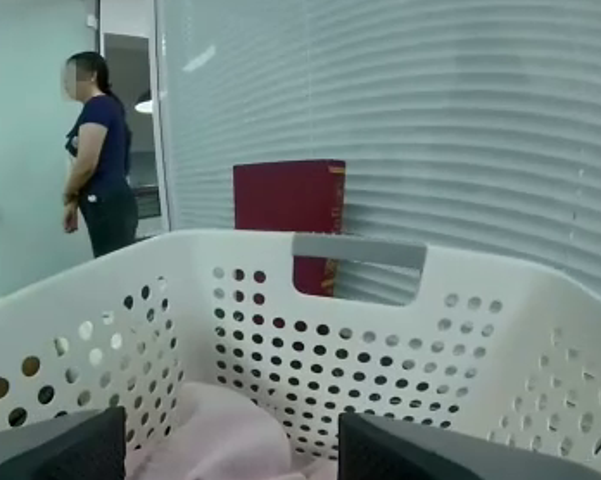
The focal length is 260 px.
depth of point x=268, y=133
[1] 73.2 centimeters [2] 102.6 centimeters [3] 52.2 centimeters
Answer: [3]
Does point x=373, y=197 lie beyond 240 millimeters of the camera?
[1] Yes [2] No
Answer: [1]
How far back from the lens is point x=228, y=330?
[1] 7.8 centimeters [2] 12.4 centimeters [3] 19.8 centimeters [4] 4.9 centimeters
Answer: [3]
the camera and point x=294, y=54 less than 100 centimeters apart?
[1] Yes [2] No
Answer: [1]
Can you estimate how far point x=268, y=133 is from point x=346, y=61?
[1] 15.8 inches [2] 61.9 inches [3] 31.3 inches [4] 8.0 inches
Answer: [4]
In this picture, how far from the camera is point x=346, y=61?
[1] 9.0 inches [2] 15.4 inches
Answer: [2]
